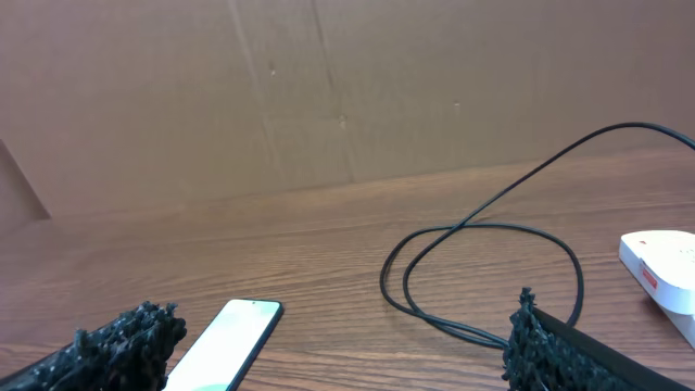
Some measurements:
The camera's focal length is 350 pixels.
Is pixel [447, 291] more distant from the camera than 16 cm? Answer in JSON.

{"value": true}

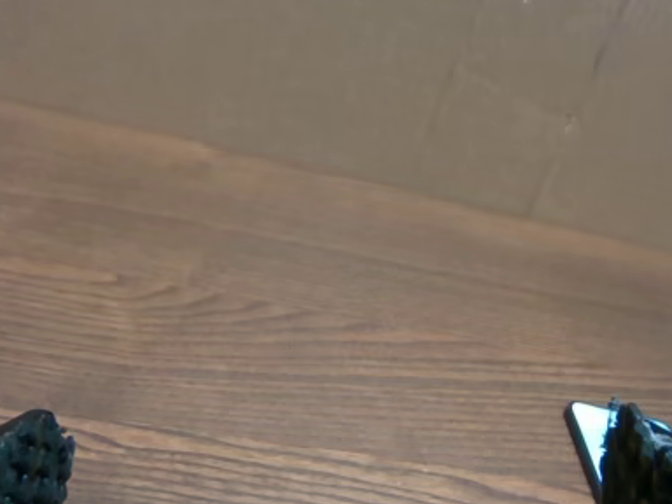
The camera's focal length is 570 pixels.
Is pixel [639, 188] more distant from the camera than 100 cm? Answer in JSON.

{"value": false}

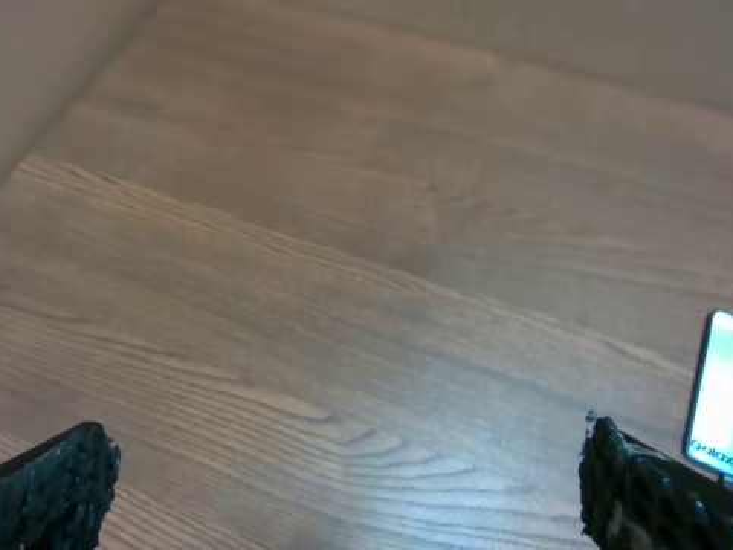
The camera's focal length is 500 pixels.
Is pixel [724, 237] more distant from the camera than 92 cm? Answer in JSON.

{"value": false}

